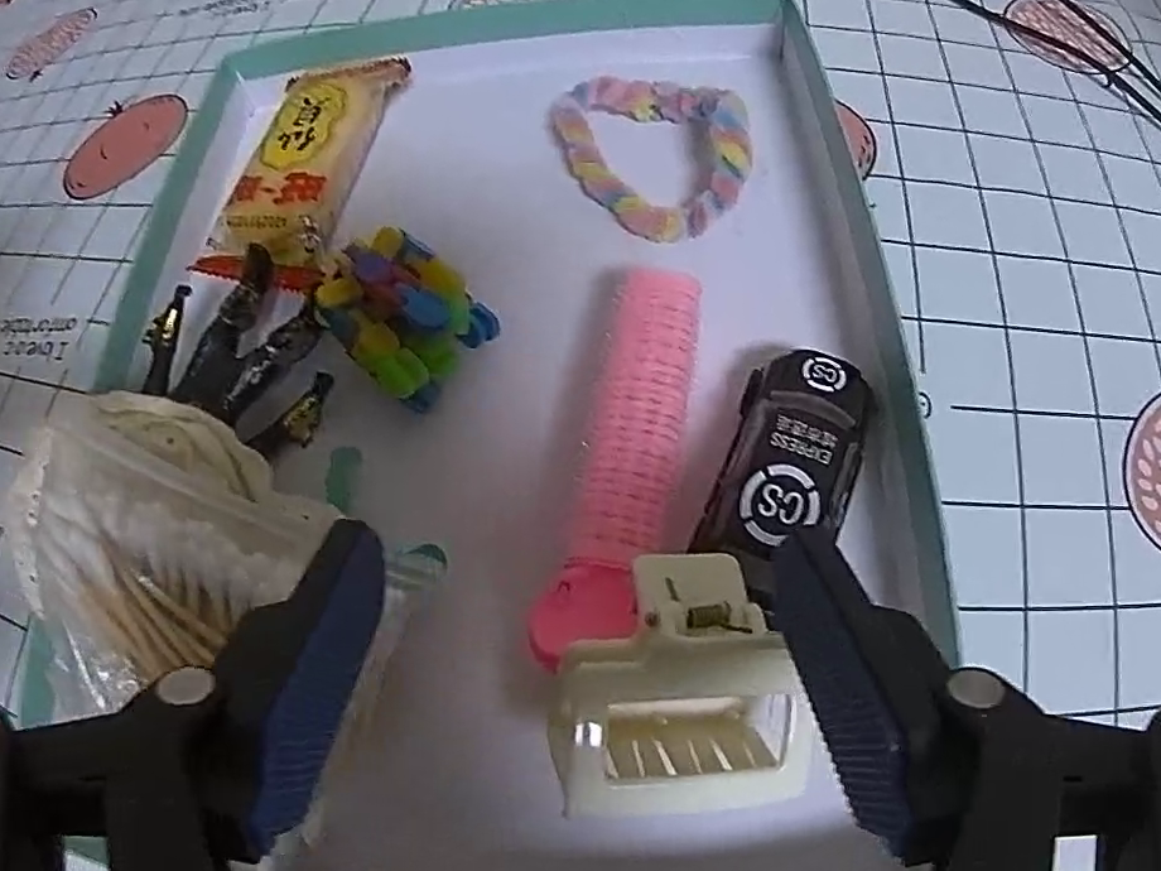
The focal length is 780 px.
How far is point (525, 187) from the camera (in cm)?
26.0
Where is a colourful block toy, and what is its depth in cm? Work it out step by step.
Pixel: (408, 332)
Edges: (338, 256), (458, 365)
Apparent size = sqrt((458 - 338)^2 + (365 - 256)^2) = 162 px
True size ≈ 4.4 cm
Depth = focal length * true size / apparent size = 780 * 4.4 / 162 = 21.2 cm
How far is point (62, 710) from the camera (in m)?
0.157
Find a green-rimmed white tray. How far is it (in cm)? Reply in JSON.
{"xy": [858, 249], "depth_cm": 21.1}
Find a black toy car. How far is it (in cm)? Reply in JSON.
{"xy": [790, 461], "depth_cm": 16.9}
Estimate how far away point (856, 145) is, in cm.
26.0
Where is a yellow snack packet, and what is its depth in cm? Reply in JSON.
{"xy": [307, 157], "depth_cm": 24.6}
